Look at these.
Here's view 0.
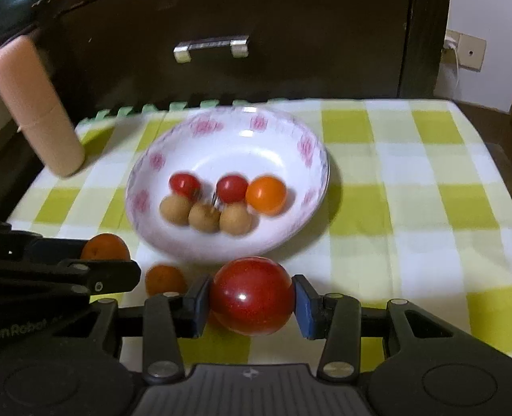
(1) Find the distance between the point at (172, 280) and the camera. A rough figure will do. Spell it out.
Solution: Eight inches
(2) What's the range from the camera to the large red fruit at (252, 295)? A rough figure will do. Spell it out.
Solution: Five inches
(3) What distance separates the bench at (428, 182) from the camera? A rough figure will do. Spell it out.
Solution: Ten inches
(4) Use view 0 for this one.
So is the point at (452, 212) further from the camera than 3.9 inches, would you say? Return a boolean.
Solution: True
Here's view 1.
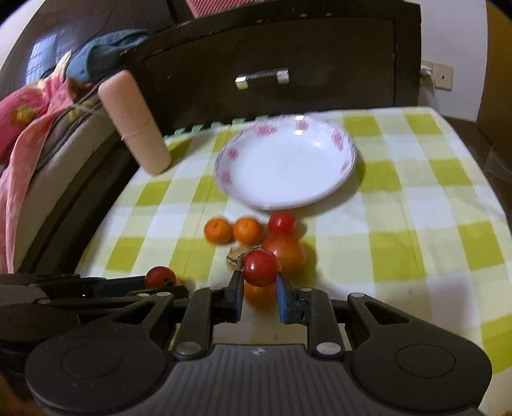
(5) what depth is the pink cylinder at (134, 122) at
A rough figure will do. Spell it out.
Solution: Twelve inches
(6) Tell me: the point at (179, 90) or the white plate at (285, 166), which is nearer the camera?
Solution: The white plate at (285, 166)
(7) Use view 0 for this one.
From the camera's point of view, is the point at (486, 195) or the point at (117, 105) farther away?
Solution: The point at (117, 105)
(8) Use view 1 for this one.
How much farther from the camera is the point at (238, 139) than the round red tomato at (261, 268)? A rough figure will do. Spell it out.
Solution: Eight inches
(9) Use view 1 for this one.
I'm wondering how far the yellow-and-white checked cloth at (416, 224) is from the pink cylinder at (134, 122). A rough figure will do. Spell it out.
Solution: Fifteen inches
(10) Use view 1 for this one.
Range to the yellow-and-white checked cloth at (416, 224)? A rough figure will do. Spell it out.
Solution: Nine inches
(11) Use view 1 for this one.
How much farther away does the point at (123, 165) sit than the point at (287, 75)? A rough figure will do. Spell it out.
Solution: Four inches
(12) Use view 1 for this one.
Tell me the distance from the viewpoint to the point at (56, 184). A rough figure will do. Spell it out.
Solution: Eleven inches
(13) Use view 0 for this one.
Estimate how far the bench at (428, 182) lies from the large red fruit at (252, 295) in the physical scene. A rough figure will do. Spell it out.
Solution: Nine inches
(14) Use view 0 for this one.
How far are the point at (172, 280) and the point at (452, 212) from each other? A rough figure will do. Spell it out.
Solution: Ten inches
